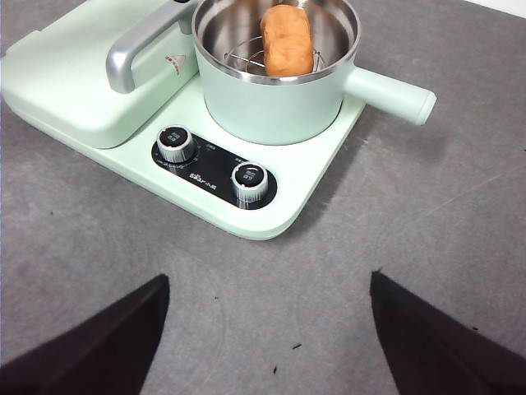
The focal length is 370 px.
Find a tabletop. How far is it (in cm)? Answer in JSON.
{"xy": [443, 214], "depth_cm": 40.4}
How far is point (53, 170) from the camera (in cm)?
42.3
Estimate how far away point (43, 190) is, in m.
0.41
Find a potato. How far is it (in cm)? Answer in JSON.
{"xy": [287, 39], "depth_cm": 34.5}
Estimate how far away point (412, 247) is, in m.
0.38
